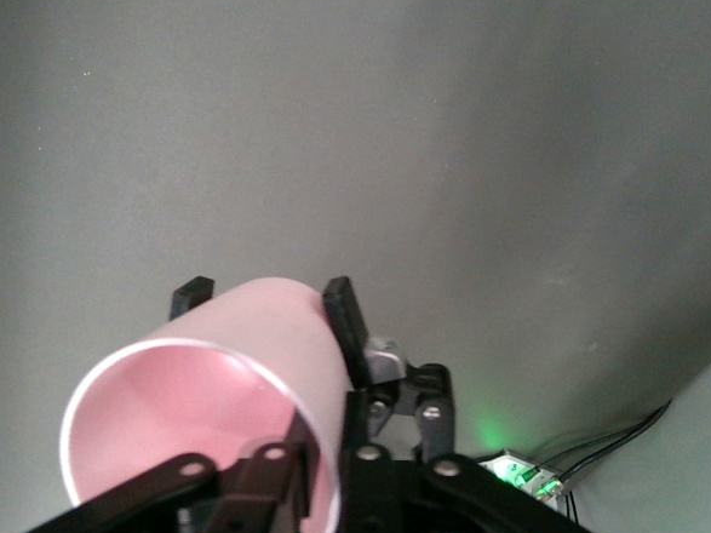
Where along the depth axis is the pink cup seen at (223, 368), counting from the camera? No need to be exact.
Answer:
Roughly 20 cm.
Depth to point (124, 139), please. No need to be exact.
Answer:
Roughly 49 cm.
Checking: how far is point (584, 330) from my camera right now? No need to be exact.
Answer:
Roughly 67 cm.
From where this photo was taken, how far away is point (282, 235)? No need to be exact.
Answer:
Roughly 56 cm.
